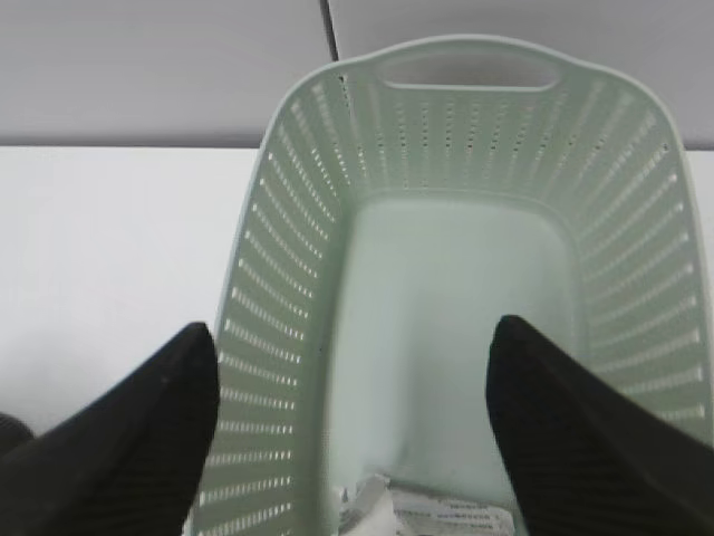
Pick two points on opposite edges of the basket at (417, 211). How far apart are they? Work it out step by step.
Physical size ≈ 18.5 cm
Edges: (410, 43), (459, 495)
Size in pixels = √((459 − 410)² + (495 − 43)²) = 455 px
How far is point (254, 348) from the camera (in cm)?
20.3
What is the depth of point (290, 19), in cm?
22.1
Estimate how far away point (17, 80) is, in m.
0.268
